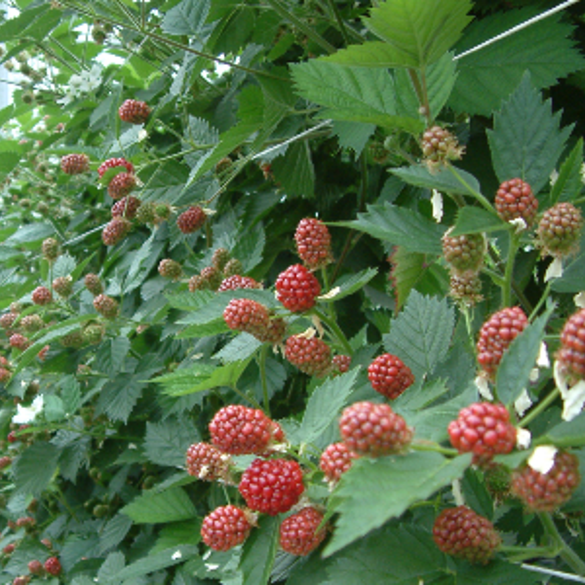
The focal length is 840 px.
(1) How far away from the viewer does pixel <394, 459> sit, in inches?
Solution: 11.8 inches from the camera.
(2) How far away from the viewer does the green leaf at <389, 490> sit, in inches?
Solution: 11.1 inches from the camera.
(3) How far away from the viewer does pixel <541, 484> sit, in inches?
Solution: 11.5 inches from the camera.
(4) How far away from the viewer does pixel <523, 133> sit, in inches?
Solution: 16.2 inches from the camera.
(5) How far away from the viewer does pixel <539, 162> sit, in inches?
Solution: 16.0 inches from the camera.
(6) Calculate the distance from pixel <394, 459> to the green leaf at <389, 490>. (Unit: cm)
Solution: Roughly 1.8 centimeters.
